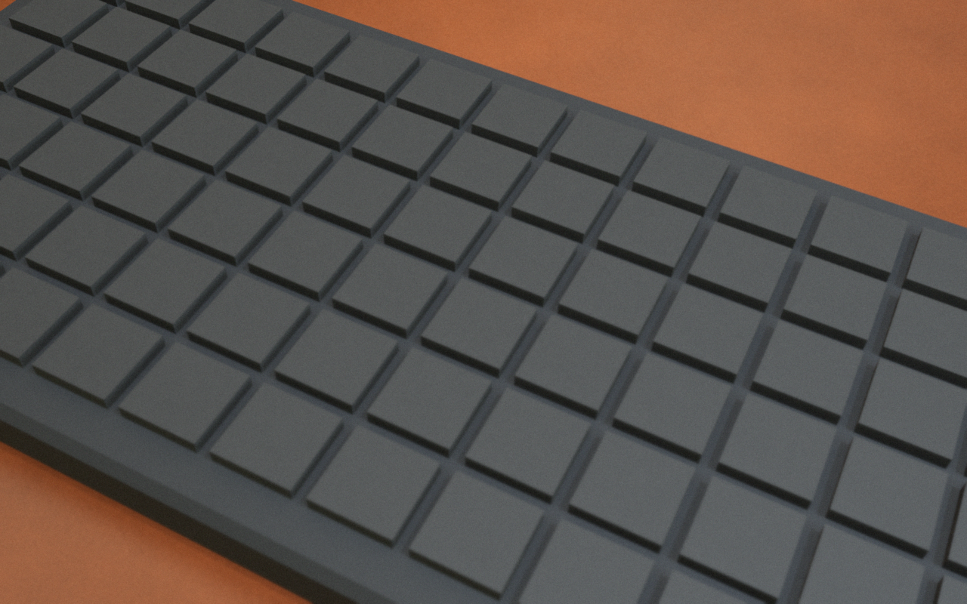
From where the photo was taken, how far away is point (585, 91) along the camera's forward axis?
0.875 ft

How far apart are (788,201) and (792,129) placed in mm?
48

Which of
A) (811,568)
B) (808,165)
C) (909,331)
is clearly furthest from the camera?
(808,165)

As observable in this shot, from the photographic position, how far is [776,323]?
20.1 cm

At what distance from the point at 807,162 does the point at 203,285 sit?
14.3 cm

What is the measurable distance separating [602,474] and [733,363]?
0.035 meters

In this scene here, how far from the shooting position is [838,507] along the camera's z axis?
6.78 inches

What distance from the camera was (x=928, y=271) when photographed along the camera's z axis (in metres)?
0.207

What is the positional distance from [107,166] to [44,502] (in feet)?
0.234

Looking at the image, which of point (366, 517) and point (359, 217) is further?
point (359, 217)

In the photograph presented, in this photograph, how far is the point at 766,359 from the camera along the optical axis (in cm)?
19.1

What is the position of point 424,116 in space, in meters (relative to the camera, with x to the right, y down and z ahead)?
(-0.013, -0.041, 0.237)

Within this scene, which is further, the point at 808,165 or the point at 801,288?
the point at 808,165

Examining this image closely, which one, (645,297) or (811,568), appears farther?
(645,297)

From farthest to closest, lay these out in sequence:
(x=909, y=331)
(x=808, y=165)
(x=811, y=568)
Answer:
(x=808, y=165), (x=909, y=331), (x=811, y=568)

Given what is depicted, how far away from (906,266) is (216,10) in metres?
0.168

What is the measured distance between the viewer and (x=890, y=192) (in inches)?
9.68

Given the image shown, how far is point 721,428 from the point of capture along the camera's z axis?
0.607 feet

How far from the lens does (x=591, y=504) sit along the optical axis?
0.561 ft

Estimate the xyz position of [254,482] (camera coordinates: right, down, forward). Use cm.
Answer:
(-3.8, 3.0, 17.5)

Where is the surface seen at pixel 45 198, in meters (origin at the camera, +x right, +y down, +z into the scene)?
(-0.088, -0.021, 0.213)

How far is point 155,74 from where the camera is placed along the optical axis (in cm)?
24.0

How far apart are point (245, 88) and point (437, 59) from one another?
0.046 meters
